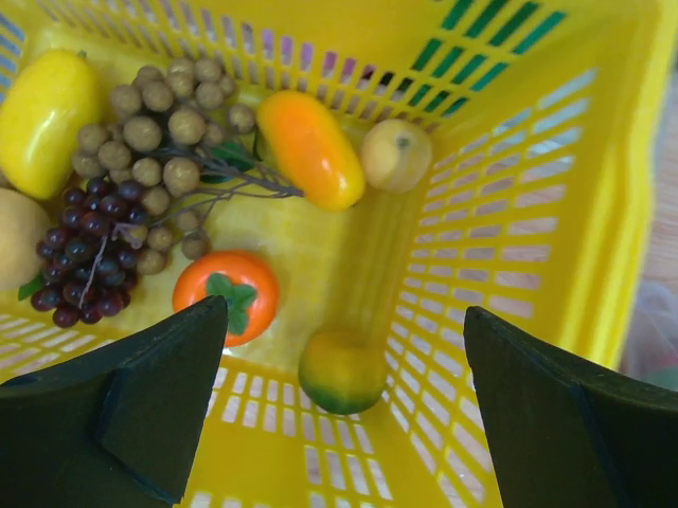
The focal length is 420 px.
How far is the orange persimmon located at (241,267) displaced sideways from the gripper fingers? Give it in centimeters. 9 left
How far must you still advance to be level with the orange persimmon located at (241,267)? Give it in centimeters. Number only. 13
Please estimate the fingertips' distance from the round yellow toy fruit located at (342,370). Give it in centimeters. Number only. 19
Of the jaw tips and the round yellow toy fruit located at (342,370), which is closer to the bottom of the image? the round yellow toy fruit located at (342,370)
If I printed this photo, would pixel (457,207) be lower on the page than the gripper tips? no
